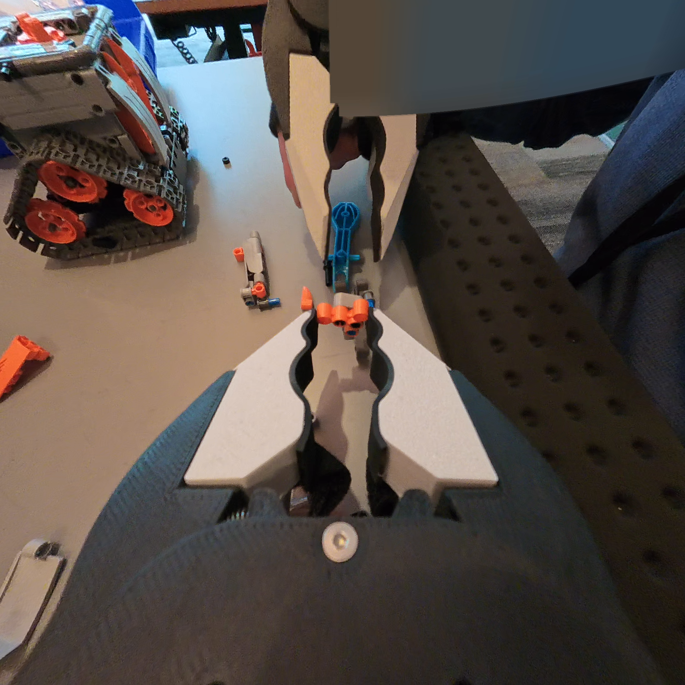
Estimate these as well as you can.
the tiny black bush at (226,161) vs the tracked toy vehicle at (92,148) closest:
the tracked toy vehicle
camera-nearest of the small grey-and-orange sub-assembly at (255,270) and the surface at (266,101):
the small grey-and-orange sub-assembly at (255,270)
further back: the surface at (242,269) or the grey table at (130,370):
the surface at (242,269)
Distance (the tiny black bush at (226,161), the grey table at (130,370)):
24 centimetres
